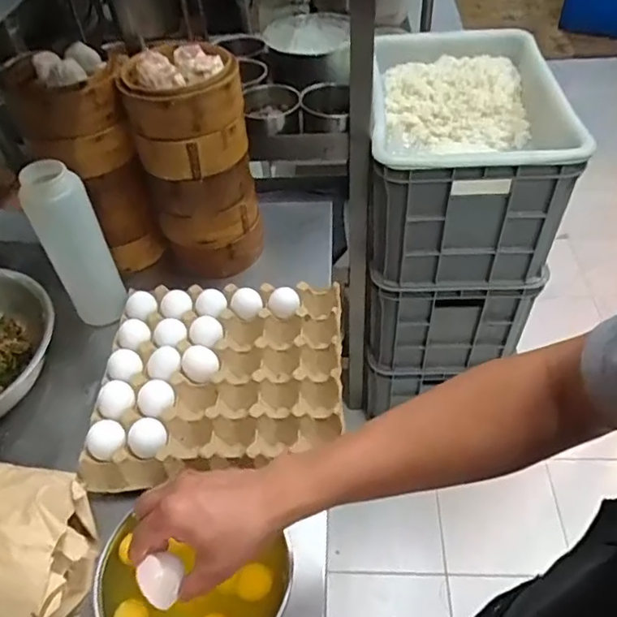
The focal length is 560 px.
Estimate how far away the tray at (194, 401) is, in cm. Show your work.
Endpoints: (89, 420), (344, 418)
Real span ≈ 30.9 cm
Span in the image = sqrt((344 - 89)^2 + (420 - 418)^2) = 255 px
Distance = focal length * real span / span in the image = 560 * 30.9 / 255 = 67.9 cm
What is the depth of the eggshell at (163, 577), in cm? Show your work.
Endpoints: (161, 551), (161, 610)
Real span ≈ 4.7 cm
Span in the image = 610 - 551 = 59 px
Distance = focal length * real span / span in the image = 560 * 4.7 / 59 = 44.6 cm
